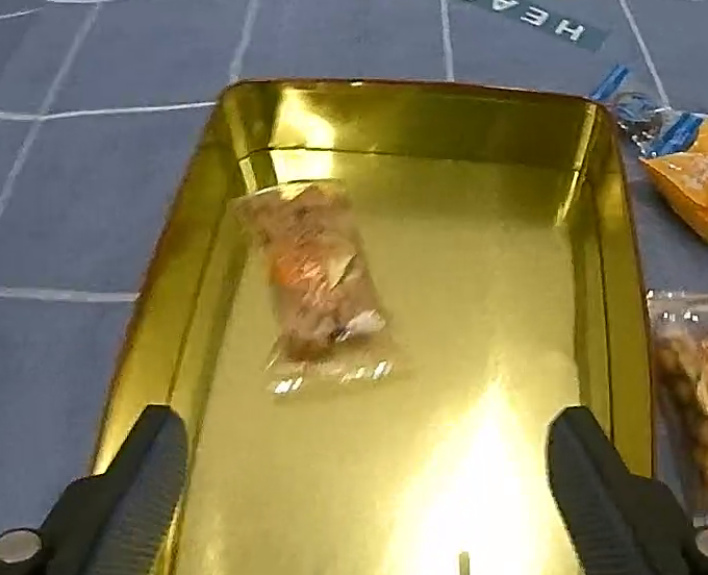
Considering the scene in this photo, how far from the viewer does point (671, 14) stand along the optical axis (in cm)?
36.8

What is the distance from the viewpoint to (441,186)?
0.30 meters

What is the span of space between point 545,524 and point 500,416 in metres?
0.05

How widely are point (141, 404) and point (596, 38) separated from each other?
13.01 inches

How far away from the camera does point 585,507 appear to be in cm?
9.1

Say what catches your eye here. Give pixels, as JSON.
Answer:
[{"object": "clear snack bag", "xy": [318, 288]}]

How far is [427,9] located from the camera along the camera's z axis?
379mm

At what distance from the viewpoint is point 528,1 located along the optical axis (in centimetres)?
37.9

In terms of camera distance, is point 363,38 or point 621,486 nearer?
point 621,486

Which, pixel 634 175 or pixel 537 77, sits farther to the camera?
pixel 537 77

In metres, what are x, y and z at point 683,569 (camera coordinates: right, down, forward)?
(0.041, 0.036, 0.068)

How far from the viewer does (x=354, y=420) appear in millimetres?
244

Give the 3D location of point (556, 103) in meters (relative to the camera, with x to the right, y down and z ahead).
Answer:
(0.090, -0.081, 0.266)

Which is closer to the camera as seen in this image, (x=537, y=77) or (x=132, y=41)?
(x=537, y=77)

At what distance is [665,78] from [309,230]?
23.7cm

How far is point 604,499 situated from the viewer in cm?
8.6

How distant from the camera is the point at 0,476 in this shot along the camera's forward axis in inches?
9.44

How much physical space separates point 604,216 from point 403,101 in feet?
0.34
